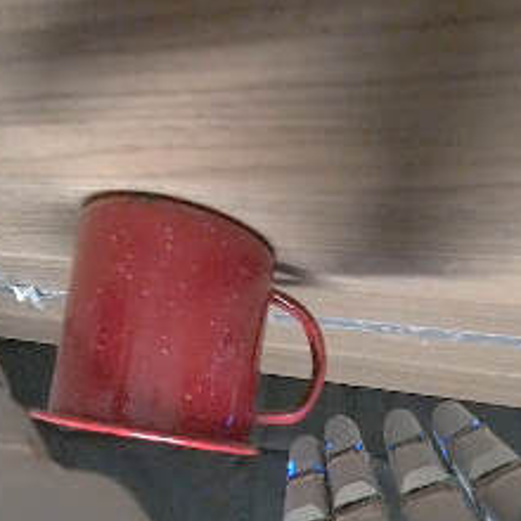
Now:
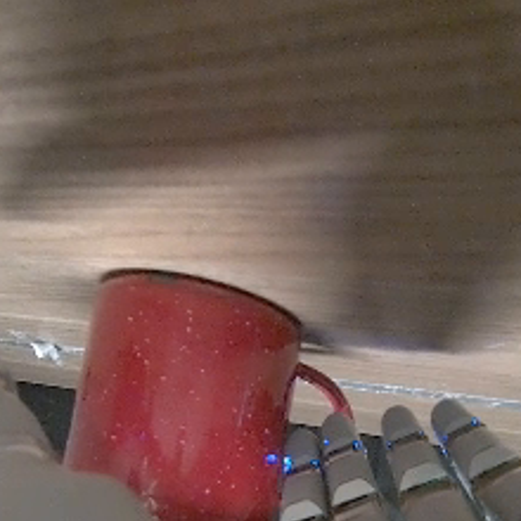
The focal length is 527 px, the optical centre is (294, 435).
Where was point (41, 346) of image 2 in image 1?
[22, 290]
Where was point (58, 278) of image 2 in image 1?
[41, 205]
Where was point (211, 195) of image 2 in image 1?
[188, 104]
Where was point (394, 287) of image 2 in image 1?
[356, 203]
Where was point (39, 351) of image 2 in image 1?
[19, 295]
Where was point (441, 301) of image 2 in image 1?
[399, 218]
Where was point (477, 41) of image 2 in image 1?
out of view
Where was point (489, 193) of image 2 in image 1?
[429, 96]
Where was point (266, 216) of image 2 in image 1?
[237, 127]
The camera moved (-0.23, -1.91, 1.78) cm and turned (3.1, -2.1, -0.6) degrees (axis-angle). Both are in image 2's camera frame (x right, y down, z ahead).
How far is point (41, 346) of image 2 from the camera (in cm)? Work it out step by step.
In image 1: (22, 290)
Lens distortion: small, but non-square pixels can throw off triangulation
Depth ≈ 35.8 cm
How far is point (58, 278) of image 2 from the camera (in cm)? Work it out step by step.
In image 1: (41, 205)
Lens distortion: small, but non-square pixels can throw off triangulation
Depth ≈ 20.2 cm
